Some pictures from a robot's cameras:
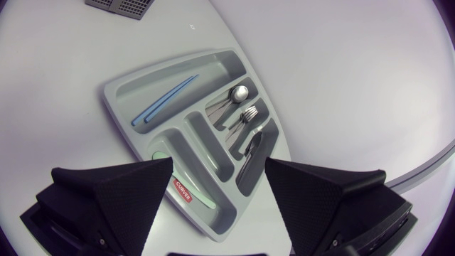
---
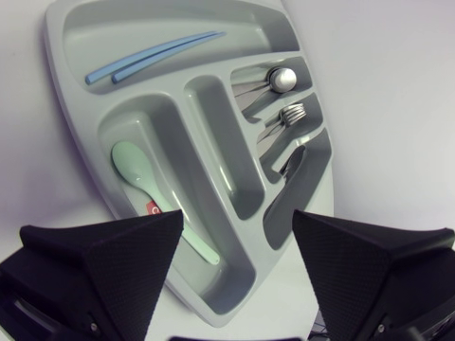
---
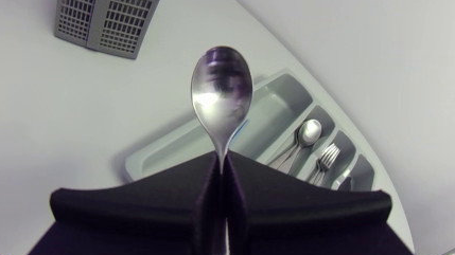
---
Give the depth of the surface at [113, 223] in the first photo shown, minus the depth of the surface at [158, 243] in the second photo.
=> -4.4 centimeters.
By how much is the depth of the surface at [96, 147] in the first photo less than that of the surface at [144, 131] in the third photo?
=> 12.9 centimeters.
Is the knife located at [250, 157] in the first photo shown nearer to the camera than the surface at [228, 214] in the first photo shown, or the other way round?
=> The surface at [228, 214] in the first photo shown.
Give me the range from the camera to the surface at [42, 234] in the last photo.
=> 15.8 centimeters.
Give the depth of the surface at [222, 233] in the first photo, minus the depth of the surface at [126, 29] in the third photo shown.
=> -7.9 centimeters.
